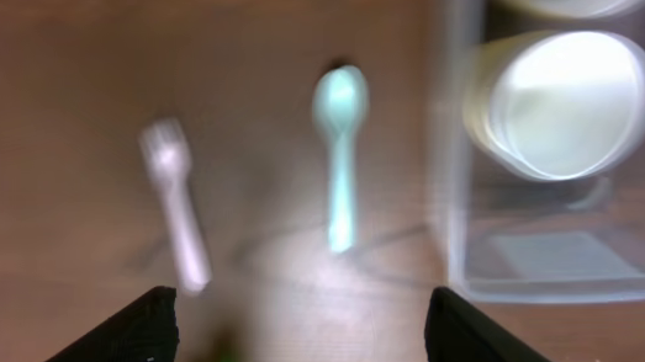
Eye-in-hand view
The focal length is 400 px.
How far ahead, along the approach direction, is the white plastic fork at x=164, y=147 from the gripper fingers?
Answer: 23.9 cm
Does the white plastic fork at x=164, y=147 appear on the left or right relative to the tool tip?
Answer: Left
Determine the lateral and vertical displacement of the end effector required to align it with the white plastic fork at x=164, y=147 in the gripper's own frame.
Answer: Left: 11.0 cm, then down: 6.2 cm
